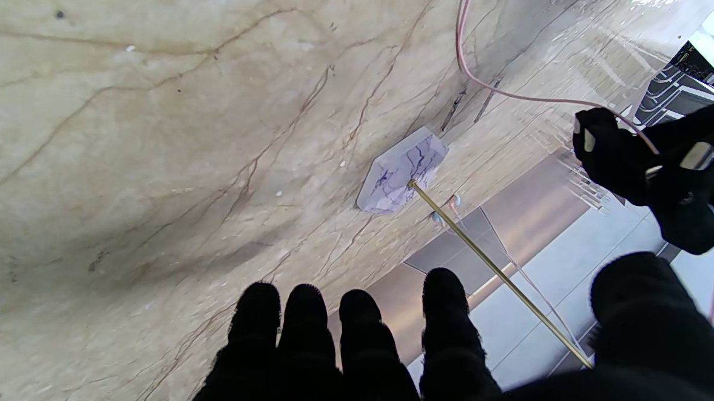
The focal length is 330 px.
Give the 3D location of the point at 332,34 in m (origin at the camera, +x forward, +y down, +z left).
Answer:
(0.155, -0.077, 0.011)

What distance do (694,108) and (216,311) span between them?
1.31 metres

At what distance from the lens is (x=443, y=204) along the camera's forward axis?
0.47 metres

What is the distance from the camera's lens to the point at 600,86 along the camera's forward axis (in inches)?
20.91

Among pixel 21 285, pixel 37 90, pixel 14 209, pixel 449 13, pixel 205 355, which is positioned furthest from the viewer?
pixel 205 355

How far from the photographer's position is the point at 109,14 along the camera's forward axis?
10.2cm

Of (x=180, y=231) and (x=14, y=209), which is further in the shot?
(x=180, y=231)

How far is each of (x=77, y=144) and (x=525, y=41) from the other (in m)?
0.30

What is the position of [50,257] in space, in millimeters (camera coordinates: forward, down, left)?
(149, 25, 136)

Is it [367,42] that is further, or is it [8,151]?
[367,42]

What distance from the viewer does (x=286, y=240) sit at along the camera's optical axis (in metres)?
0.27

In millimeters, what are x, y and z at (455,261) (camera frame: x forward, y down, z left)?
(608, 113, -183)

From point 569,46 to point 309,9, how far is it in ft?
1.07

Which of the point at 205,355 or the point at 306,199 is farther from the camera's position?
the point at 205,355

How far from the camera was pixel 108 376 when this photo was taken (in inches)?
9.90

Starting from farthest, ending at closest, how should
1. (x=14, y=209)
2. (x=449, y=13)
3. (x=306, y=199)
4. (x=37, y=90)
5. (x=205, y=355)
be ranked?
(x=205, y=355) > (x=306, y=199) > (x=449, y=13) > (x=14, y=209) > (x=37, y=90)

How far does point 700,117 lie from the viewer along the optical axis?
0.630 feet

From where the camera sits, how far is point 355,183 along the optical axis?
0.27m

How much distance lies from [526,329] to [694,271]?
0.42 meters

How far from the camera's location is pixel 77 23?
0.10 meters

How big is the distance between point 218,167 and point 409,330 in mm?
468

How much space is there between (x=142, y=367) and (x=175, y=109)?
24.5 centimetres

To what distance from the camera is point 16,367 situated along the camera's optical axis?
0.18 meters
